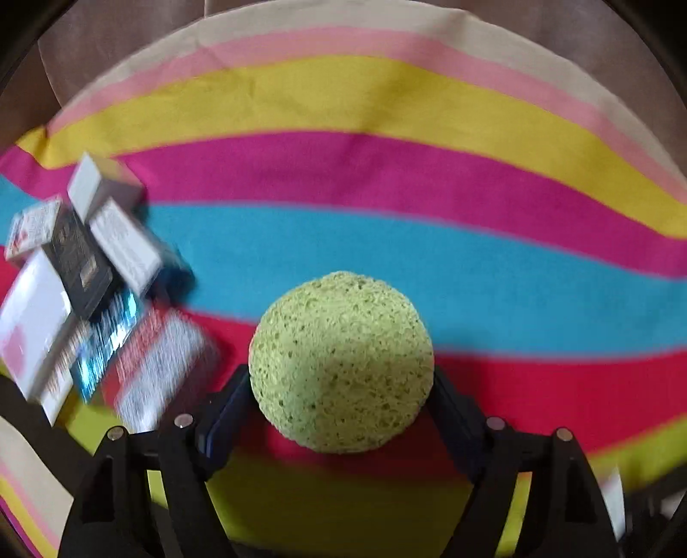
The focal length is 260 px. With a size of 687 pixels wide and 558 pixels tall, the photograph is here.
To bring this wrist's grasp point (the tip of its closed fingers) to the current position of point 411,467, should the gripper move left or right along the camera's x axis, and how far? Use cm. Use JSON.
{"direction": "right", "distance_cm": 3.1}

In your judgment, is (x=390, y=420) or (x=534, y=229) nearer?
(x=390, y=420)

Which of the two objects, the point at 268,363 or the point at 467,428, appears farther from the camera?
the point at 268,363

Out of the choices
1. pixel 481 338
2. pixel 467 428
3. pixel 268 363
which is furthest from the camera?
pixel 481 338

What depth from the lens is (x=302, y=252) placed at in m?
0.124

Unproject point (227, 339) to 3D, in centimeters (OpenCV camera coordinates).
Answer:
(-5.4, 2.2, 11.9)

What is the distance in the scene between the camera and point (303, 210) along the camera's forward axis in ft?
0.406

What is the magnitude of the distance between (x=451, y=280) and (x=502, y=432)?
0.074m

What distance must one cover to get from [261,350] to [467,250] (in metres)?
0.102

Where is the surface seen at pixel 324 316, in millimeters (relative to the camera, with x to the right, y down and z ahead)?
(-5, 8, 91)

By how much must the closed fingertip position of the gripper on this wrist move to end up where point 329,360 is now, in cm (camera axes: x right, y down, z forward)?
(-0.3, -1.3, -4.5)

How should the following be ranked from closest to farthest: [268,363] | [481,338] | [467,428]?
[467,428] < [268,363] < [481,338]

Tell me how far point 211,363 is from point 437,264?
0.113m

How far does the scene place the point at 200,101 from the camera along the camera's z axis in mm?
105

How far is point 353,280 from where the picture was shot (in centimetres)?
9.8

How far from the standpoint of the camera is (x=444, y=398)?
8.5cm

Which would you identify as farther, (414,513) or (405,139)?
(405,139)

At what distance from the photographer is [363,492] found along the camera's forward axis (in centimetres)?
8.8

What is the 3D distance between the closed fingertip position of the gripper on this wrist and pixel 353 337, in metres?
0.048

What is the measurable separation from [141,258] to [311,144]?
99mm

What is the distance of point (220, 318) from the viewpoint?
0.121 m

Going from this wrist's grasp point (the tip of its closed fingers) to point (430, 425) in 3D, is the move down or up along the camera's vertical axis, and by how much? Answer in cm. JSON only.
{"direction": "down", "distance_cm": 2.4}

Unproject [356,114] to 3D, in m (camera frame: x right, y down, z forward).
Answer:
(0.008, -0.085, 0.104)

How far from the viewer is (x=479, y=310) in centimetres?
11.5

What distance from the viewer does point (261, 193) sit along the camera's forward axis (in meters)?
0.124

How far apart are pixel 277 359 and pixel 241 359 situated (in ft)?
0.120

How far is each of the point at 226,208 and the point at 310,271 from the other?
0.192 feet
